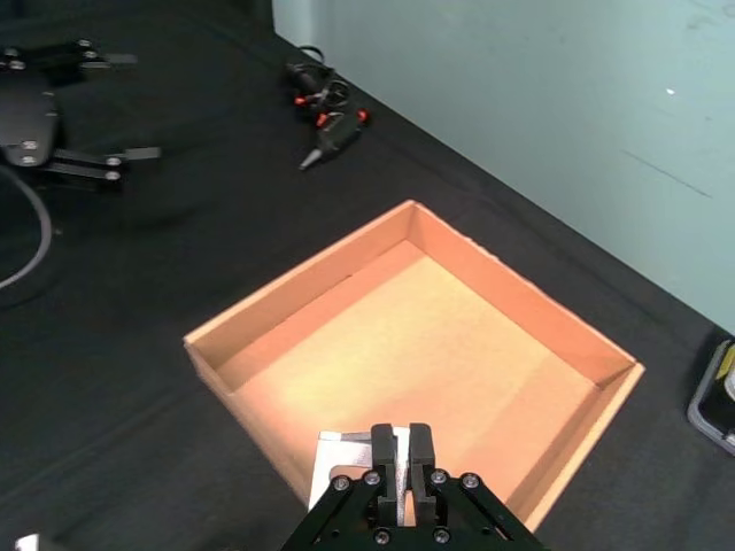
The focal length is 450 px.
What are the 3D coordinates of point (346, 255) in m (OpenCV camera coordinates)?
(-0.015, -0.015, 0.332)

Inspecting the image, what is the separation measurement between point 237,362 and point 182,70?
0.41 m

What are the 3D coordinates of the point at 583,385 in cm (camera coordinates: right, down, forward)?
(15.2, 7.6, 31.4)

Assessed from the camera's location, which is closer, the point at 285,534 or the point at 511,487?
the point at 285,534

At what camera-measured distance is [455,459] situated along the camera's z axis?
10.64 inches

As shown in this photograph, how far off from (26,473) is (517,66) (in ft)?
2.41

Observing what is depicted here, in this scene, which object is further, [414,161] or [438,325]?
[414,161]

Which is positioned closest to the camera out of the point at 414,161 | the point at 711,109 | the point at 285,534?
the point at 285,534

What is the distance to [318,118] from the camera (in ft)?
1.53

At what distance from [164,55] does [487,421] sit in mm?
559

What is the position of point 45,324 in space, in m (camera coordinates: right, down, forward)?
(-0.217, 0.033, 0.303)

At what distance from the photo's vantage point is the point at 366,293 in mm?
345

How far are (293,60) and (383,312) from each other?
1.008 feet

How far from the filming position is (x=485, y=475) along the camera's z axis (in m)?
0.27

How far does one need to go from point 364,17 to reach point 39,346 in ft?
2.71

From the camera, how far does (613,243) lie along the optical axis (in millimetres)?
695

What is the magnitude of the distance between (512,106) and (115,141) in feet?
1.87

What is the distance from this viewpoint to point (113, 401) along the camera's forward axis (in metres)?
0.28

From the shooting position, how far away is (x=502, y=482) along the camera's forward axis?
0.867 ft

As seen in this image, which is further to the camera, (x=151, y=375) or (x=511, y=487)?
(x=151, y=375)

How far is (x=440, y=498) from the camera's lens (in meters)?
0.13

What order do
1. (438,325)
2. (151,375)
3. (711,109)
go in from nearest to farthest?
(151,375), (438,325), (711,109)

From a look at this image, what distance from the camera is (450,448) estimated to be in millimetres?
275
